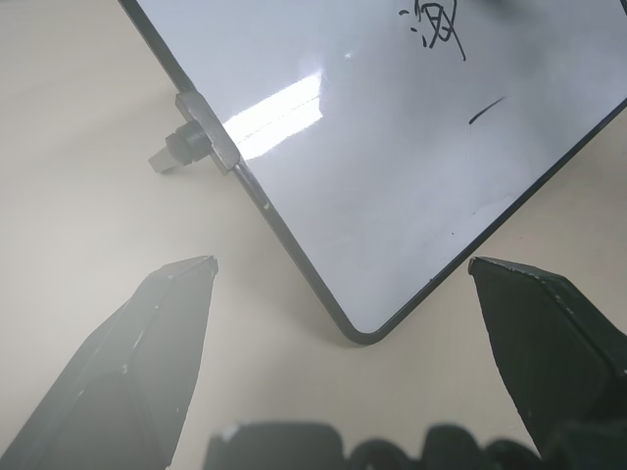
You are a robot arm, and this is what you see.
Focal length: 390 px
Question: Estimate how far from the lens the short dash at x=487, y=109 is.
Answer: 180 mm

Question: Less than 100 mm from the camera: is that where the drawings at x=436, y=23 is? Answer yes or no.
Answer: no

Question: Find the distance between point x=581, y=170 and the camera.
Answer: 204 mm

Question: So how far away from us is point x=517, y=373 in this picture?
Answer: 82 mm

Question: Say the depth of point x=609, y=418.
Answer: 60 mm

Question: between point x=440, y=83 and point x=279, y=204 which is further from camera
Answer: point x=440, y=83

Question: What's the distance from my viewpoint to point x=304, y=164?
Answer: 140 mm

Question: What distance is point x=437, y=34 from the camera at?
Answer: 169 mm

